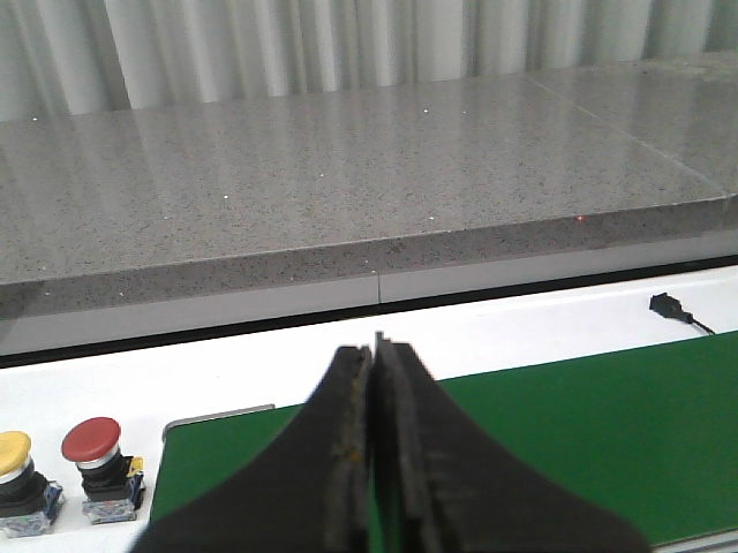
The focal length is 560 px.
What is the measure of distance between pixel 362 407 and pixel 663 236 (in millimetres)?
612

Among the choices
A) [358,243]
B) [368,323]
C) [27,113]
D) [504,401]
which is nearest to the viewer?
[504,401]

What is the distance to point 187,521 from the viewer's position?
59 millimetres

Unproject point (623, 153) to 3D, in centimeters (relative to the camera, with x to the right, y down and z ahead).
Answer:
(32.2, -12.3, 72.4)

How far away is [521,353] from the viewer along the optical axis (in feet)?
1.80

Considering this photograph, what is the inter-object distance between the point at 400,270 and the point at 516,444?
0.852 feet

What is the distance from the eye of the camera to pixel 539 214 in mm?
593

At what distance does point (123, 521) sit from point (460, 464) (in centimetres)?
44.0

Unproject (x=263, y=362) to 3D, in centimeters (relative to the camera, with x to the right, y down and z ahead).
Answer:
(-10.6, 11.1, 56.4)

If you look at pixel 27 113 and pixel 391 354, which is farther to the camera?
pixel 27 113

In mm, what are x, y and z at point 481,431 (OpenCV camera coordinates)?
(16, 26, 82)

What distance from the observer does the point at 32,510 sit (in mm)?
409

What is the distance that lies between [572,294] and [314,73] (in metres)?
0.72

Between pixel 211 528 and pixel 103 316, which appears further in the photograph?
pixel 103 316

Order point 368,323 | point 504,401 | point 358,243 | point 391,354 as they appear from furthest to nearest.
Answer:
1. point 368,323
2. point 358,243
3. point 504,401
4. point 391,354

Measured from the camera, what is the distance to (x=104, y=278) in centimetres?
55.3

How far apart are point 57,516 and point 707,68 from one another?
122.9 cm

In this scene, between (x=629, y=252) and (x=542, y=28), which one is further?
(x=542, y=28)

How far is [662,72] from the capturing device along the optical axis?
108.5 centimetres

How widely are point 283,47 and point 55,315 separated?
0.69m

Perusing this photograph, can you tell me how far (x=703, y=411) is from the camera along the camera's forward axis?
37.9 cm

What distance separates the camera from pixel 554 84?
41.75 inches

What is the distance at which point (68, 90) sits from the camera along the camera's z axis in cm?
105.6
